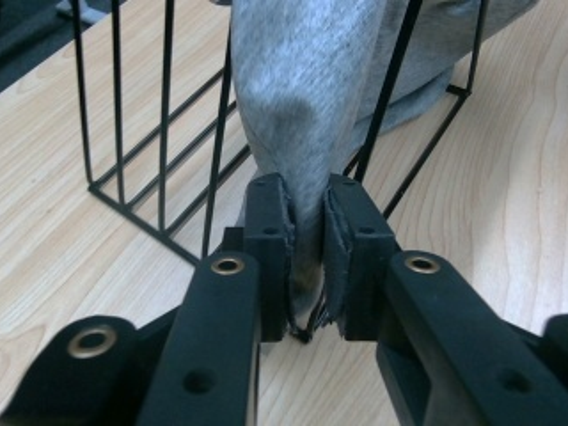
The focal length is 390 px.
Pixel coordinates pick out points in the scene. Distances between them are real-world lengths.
distance from the spot at <75, 84> to the spot at <238, 171> is roughly 0.17m
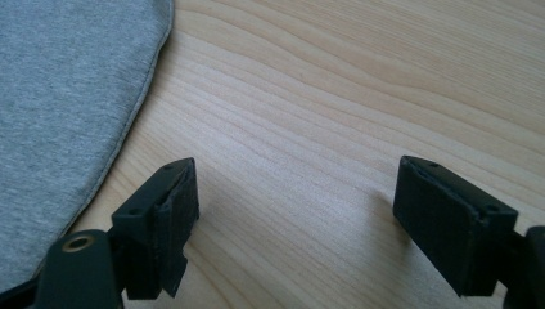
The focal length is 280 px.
distance from the spot at <393, 72> to the spot at <14, 32> is roughly 0.20m
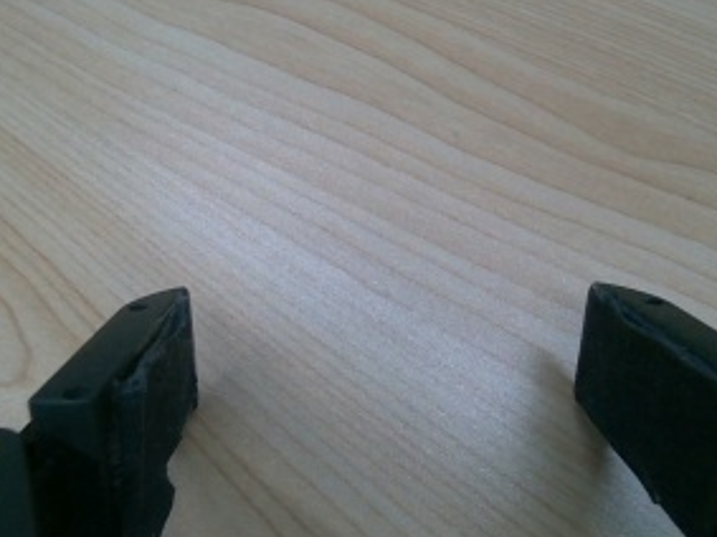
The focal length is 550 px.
distance from the spot at <234, 59> to the spot at <252, 11> is roughly 0.02m
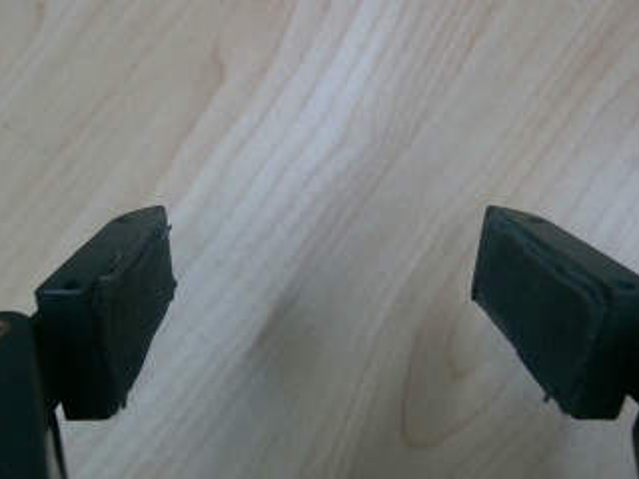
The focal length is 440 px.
distance from the spot at <210, 376> to the spot at <396, 86> is roughly 0.11m
